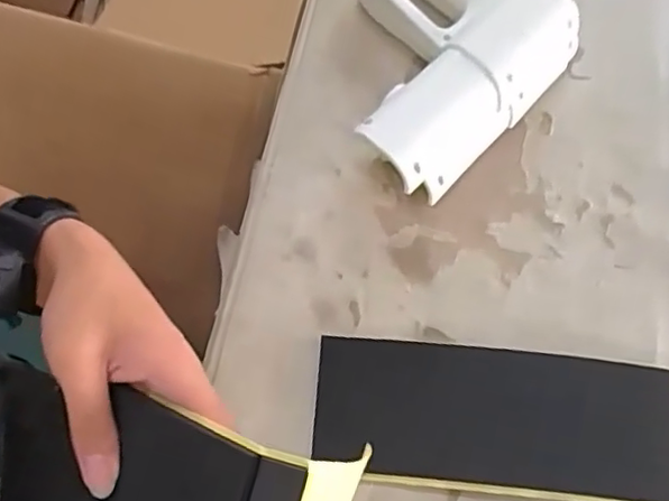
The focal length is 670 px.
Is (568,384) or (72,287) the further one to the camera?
(568,384)

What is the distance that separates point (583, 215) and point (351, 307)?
0.640 feet

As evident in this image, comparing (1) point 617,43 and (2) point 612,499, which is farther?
(1) point 617,43

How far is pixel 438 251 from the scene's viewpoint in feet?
1.70

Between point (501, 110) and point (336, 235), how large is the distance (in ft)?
0.53

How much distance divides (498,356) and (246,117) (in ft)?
0.95

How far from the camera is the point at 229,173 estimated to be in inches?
23.37

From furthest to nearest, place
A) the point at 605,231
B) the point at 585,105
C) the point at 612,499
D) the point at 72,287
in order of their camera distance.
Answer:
the point at 585,105 > the point at 605,231 > the point at 612,499 > the point at 72,287

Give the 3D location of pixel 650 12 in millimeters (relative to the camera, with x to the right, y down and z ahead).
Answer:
(273, -205, 632)

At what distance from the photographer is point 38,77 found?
1.935 feet

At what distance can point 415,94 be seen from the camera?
0.52 meters

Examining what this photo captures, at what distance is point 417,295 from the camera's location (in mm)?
494

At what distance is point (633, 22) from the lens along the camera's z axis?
0.63 m

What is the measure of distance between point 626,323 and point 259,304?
0.854 feet

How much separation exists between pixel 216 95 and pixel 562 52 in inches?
11.25

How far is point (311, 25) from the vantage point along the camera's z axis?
61.2 cm

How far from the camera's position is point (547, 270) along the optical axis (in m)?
0.51

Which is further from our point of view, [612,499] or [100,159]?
[100,159]

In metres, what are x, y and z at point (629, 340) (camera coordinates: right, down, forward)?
(0.202, 0.063, 0.482)

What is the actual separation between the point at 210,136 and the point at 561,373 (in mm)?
342

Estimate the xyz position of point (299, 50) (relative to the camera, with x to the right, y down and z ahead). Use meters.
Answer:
(-0.032, -0.174, 0.601)

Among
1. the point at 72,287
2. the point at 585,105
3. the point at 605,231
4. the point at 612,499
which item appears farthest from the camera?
the point at 585,105

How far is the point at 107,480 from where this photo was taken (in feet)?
0.99
